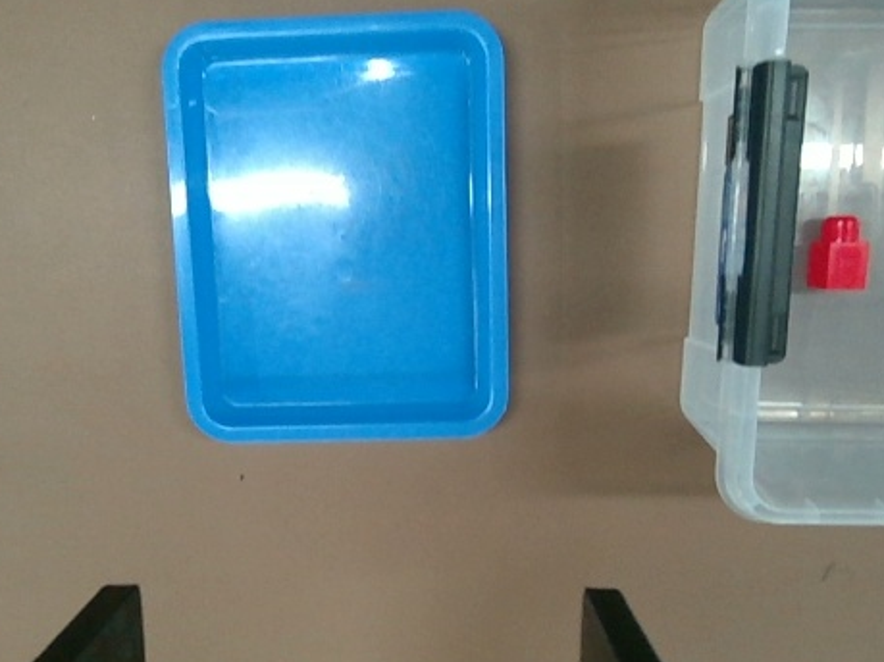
Which would use up more space in a suitcase: the empty blue tray located at (347,428) or the red block located at (836,253)? -> the empty blue tray
A card covers exactly one half of the image, left or right. Which half must it be if the red block located at (836,253) is showing? -> left
Which item needs a wide doorway for the arm to carry it through, the red block located at (836,253) or the empty blue tray located at (347,428)? -> the empty blue tray
